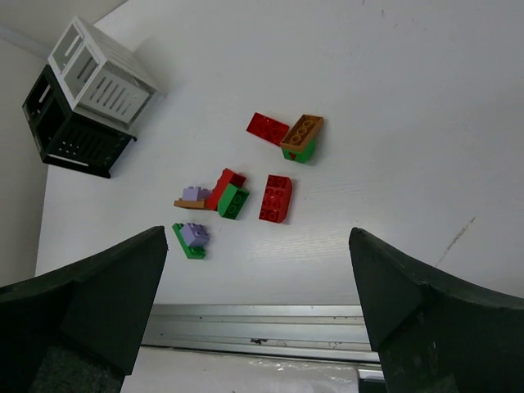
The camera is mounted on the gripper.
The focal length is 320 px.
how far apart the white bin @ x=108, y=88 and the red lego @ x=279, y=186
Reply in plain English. Straight-line distance, the white bin @ x=108, y=88 to the red lego @ x=279, y=186: 35.9 cm.
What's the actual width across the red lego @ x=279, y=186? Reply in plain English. The red lego @ x=279, y=186 measures 3.6 cm across.
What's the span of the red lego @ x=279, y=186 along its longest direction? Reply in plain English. Along its longest axis, the red lego @ x=279, y=186 measures 6.0 cm.
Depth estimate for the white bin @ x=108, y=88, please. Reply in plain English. The white bin @ x=108, y=88 lies at roughly 55.1 cm from the camera.
